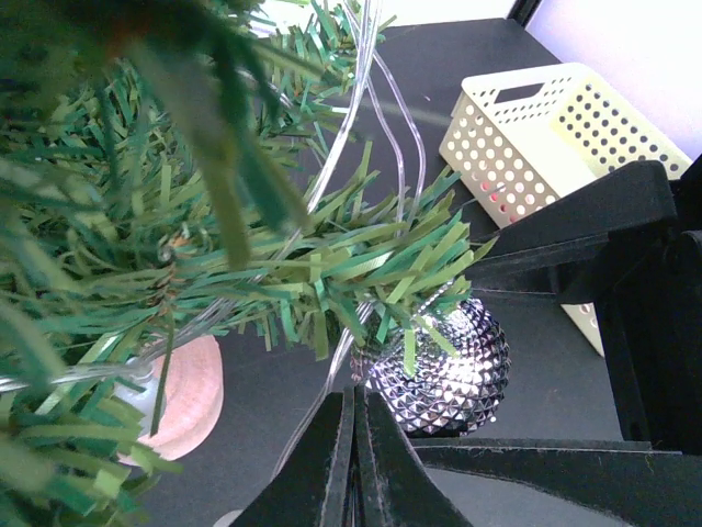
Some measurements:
Tell me the distance from the viewpoint to the spot at pixel (178,450). Roughly is fine. Answer: It's about 0.24 m away.
Could you estimate how far the spot at pixel (614,453) is from the camera? Roughly is fine. Answer: Roughly 0.10 m from the viewpoint.
Need the camera-distance difference: the spot at pixel (525,184) minus the spot at pixel (221,399). Roughly is fine. Answer: My estimate is 0.13 m.
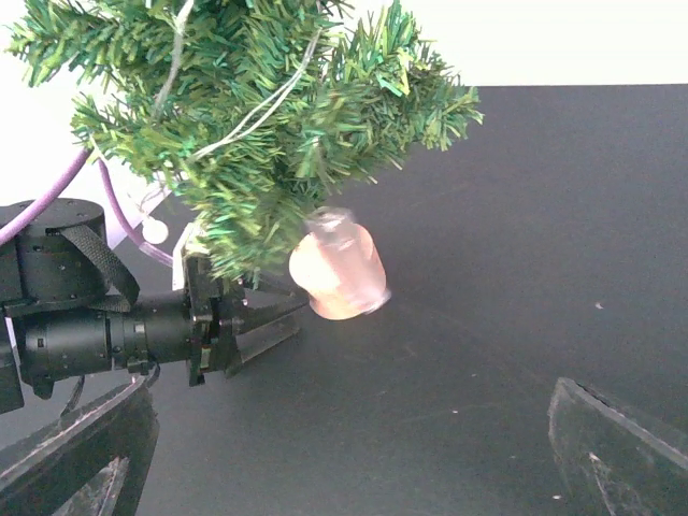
Tell me the distance from the viewpoint to the spot at pixel (522,230). Roughly is fine. Answer: It's about 0.39 m away.
Could you estimate how far the spot at pixel (313,277) is from the camera? Roughly is fine. Answer: Roughly 0.37 m from the viewpoint.
Need the camera-distance difference: the spot at pixel (493,413) minus the spot at pixel (242,158). Roughly is fine. Answer: My estimate is 0.09 m.
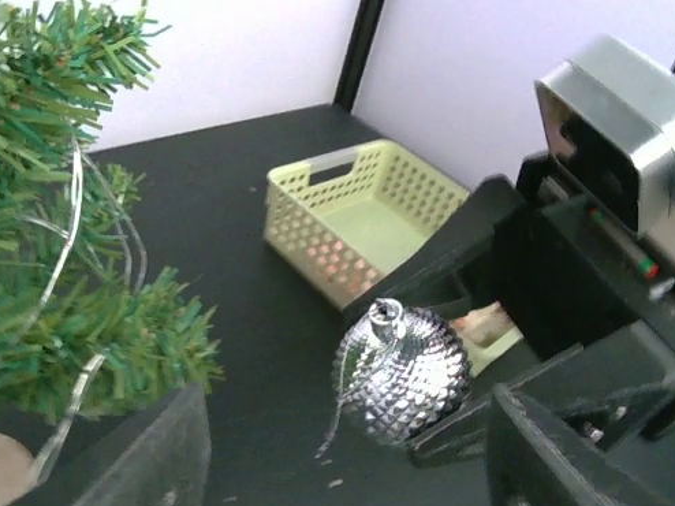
Tell me the distance from the viewpoint to the spot at pixel (298,434). Roughly is fine. Answer: It's about 0.43 m away.
Could you estimate how far the spot at pixel (272,189) is from the camera? Roughly is fine. Answer: Roughly 0.56 m from the viewpoint.
